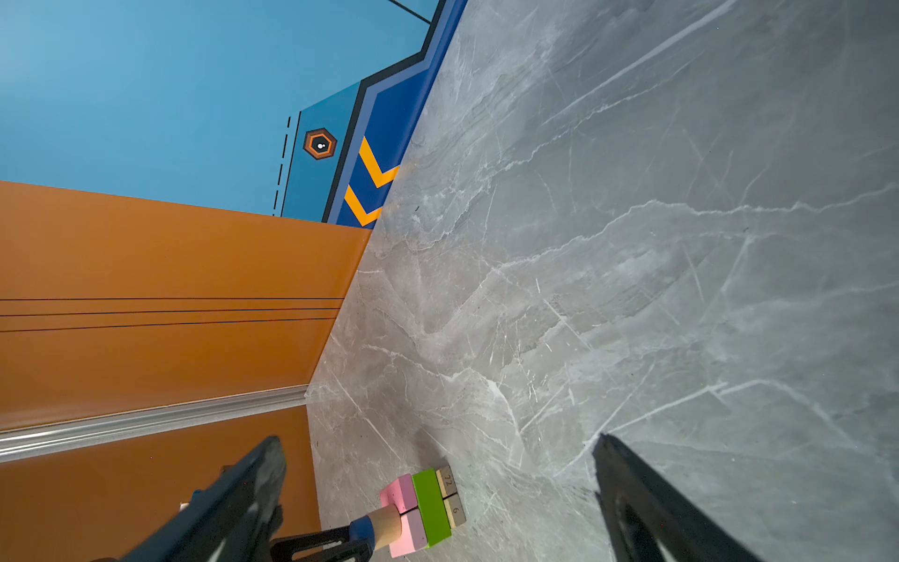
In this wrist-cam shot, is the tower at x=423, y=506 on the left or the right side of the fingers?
Left!
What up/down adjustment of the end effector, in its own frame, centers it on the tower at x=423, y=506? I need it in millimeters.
It's 260 mm down in the gripper's frame.
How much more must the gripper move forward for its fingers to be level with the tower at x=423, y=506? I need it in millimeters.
128 mm ahead.
